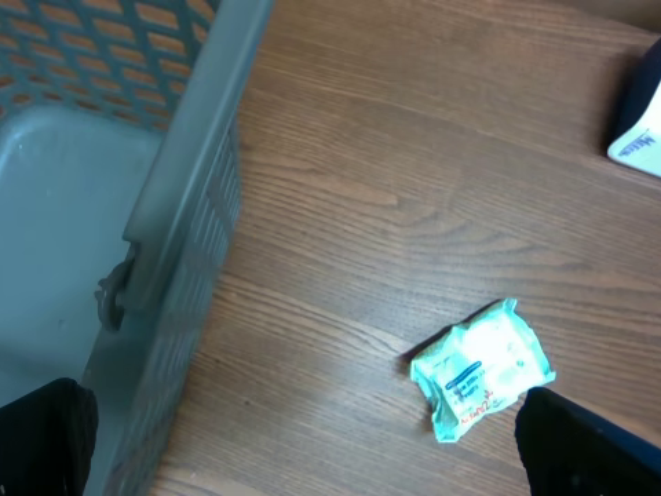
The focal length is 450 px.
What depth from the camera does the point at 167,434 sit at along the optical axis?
1.217 feet

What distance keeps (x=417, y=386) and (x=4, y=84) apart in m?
0.426

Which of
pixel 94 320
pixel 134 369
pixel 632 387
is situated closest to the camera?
pixel 134 369

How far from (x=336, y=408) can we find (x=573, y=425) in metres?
0.325

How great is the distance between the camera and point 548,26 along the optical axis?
46.2cm

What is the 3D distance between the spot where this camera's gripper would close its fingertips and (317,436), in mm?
312

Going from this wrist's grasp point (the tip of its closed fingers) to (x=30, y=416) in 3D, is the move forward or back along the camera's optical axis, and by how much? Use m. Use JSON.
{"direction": "back", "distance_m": 0.020}

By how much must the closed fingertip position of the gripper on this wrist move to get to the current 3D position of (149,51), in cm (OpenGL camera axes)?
(-10.6, 15.7, -17.8)

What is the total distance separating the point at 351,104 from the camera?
1.429ft

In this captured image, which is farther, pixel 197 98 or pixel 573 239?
pixel 573 239

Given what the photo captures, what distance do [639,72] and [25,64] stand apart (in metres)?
0.537

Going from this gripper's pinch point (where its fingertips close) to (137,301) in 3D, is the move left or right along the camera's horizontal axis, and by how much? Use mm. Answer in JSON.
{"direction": "left", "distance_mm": 58}

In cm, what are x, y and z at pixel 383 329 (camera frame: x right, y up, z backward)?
(4.6, -7.2, -39.9)

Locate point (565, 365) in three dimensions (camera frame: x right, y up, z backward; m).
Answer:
(0.205, -0.103, -0.403)

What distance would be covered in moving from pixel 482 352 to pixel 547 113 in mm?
241

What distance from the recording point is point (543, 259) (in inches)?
16.48

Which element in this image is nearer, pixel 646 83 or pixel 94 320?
pixel 94 320

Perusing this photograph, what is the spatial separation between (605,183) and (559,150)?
52mm

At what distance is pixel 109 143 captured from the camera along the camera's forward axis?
1.283 ft

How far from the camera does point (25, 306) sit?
0.362 meters

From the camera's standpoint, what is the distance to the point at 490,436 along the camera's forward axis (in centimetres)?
38.9

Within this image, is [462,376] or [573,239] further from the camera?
[573,239]

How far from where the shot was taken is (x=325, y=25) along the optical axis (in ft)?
1.475

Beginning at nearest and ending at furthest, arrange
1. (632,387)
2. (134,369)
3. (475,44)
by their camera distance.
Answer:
(134,369), (632,387), (475,44)

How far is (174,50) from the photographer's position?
0.283 meters

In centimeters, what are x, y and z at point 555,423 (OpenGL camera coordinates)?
(4.2, -3.3, -8.5)

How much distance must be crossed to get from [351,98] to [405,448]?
32.3cm
